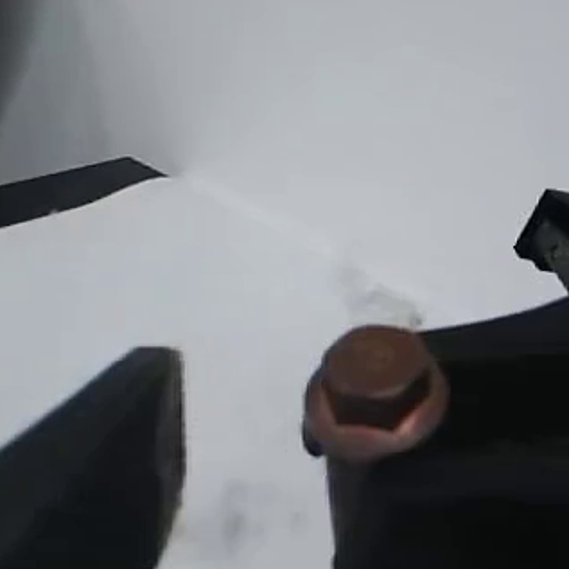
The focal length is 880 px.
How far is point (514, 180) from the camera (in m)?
0.727
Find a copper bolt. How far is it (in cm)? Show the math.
Pixel: (376, 395)
Edges: (307, 393), (447, 393)
Apparent size = 447 - 307 = 140 px
True size ≈ 2.0 cm
Depth = focal length · true size / apparent size = 880 · 2.0 / 140 = 12.6 cm
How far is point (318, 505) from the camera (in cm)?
49.4
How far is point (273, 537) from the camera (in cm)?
46.3
